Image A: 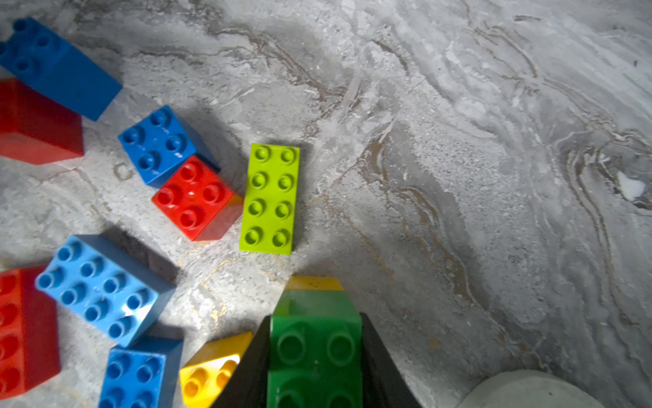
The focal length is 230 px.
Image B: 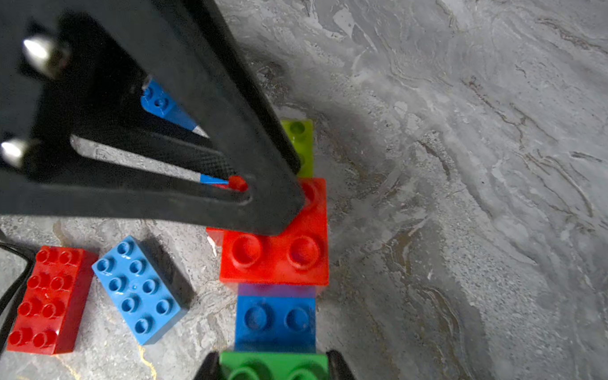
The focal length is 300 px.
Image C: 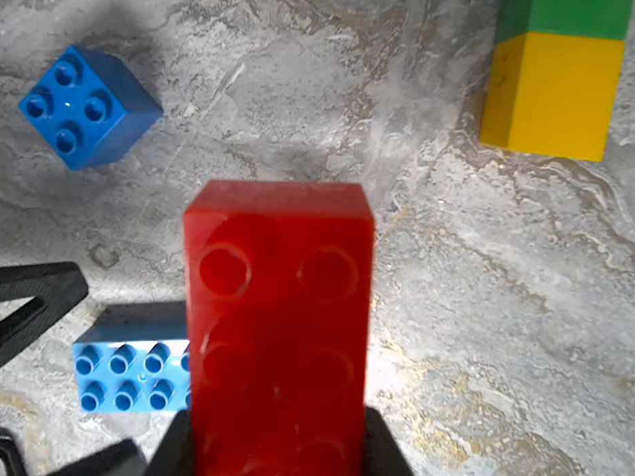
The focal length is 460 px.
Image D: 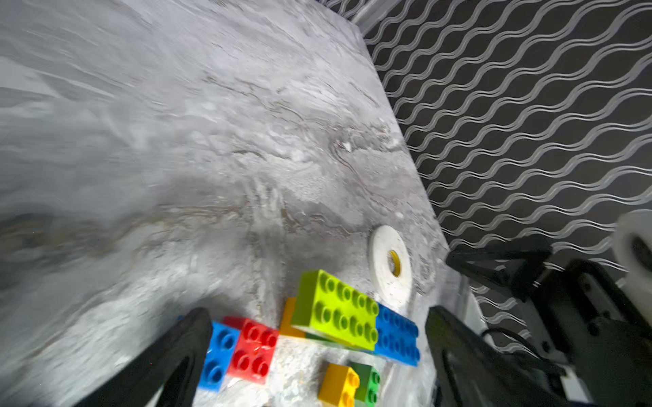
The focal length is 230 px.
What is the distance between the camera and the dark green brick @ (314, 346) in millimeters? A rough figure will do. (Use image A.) roughly 77 millimetres
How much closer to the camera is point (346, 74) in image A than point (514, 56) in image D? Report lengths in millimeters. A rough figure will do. 317 millimetres
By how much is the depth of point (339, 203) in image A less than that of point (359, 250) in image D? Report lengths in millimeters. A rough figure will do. 180 millimetres
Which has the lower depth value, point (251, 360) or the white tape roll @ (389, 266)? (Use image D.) point (251, 360)
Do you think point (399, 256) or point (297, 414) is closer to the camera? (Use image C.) point (297, 414)
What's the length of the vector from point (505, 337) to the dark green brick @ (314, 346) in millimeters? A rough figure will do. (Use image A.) roughly 156 millimetres
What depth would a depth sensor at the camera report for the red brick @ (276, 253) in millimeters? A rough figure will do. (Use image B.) roughly 87 millimetres
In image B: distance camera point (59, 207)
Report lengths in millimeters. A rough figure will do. roughly 65 millimetres
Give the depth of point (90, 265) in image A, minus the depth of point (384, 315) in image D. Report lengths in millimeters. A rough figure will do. -46 millimetres
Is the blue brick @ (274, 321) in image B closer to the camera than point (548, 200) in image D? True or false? true
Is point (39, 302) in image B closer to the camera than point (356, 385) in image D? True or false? true
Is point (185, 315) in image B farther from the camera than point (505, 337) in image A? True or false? true
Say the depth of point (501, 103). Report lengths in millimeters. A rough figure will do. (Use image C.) roughly 175 millimetres
